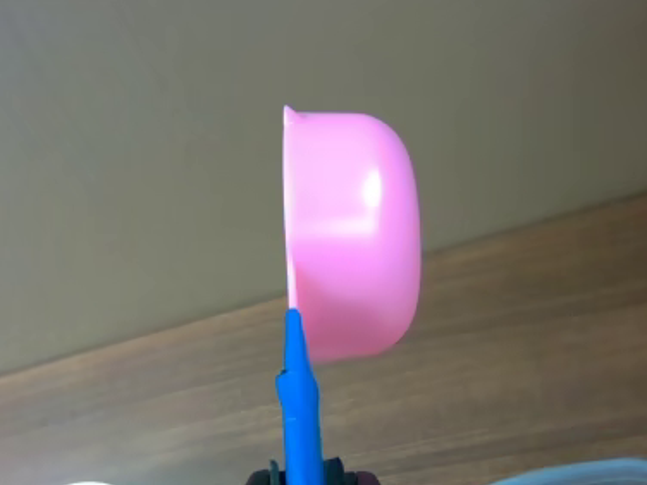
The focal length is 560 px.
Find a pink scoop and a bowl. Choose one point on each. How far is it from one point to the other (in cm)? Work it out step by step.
Pink scoop: at (351, 202), depth ≈ 12.7 cm
Bowl: at (616, 484), depth ≈ 33.7 cm
Difference across the image ≈ 22.2 cm
Depth difference = 33.7 − 12.7 = 21.0 cm
Distance = √(difference across the image² + depth difference²) = √(22.2² + 21.0²) = 30.6 cm
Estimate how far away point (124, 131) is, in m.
0.481
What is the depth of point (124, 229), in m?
0.556
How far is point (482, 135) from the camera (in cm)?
50.9
